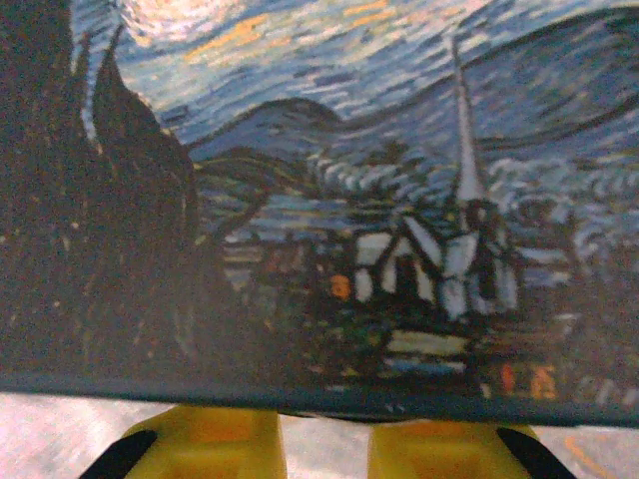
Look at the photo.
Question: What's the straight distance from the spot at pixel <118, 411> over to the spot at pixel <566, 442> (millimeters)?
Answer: I'd say 152 mm.

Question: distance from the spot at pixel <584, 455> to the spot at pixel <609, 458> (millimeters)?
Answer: Somewhere around 7 mm.

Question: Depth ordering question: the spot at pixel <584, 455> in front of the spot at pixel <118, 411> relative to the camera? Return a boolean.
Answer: True

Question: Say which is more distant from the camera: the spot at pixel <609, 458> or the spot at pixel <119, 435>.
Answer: The spot at pixel <119, 435> is more distant.

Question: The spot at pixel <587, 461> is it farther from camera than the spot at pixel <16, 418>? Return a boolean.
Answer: False

